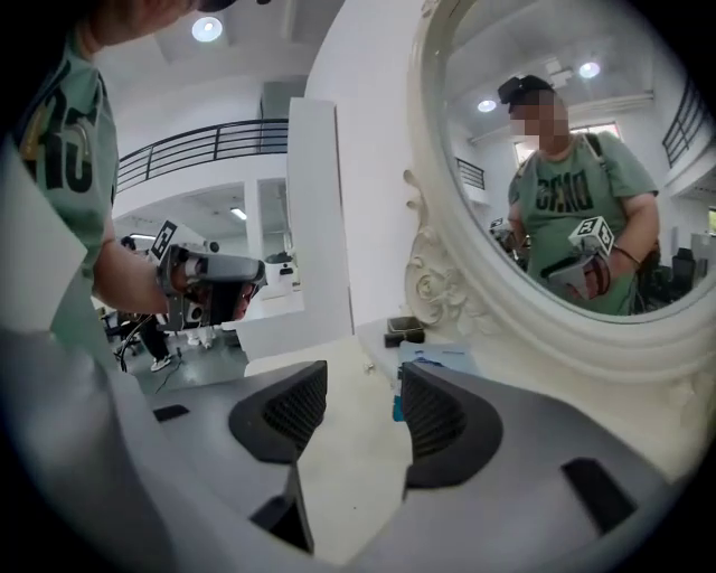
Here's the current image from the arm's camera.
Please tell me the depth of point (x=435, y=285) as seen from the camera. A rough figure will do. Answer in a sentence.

The camera is separated from point (x=435, y=285) by 28 centimetres.

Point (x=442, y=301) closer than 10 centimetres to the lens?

no

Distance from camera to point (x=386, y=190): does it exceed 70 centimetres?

no

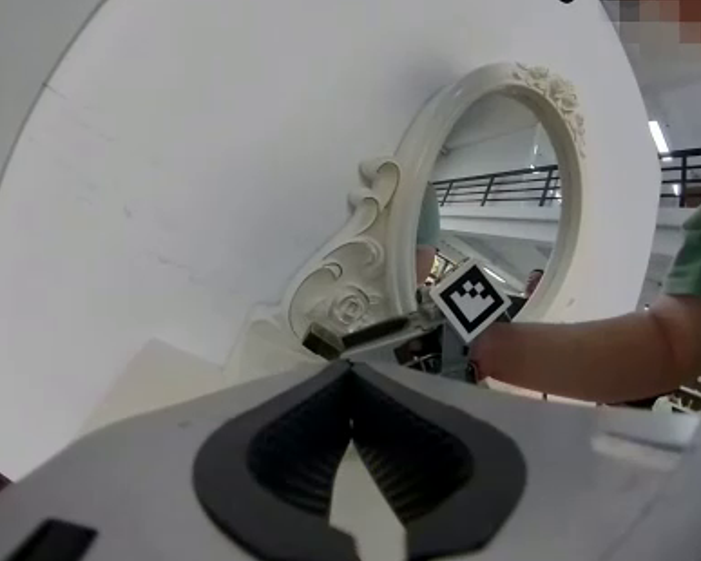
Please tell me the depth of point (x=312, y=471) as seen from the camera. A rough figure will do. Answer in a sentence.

The camera is separated from point (x=312, y=471) by 9 centimetres.

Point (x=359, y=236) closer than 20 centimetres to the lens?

no

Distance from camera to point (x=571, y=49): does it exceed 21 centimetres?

yes

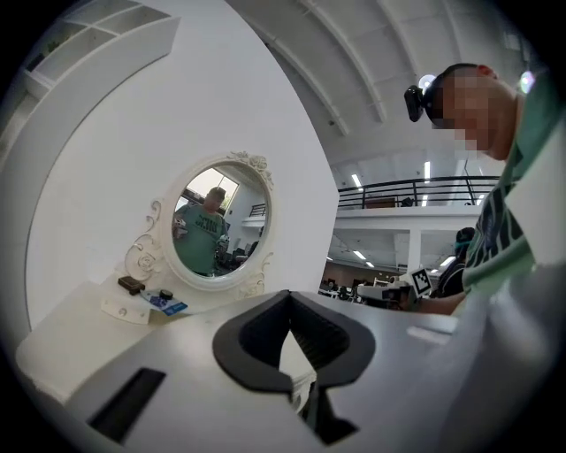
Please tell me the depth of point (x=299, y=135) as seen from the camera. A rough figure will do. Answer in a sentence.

The camera is separated from point (x=299, y=135) by 100 centimetres.

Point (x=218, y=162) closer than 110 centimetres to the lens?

yes

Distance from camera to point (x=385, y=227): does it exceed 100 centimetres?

yes

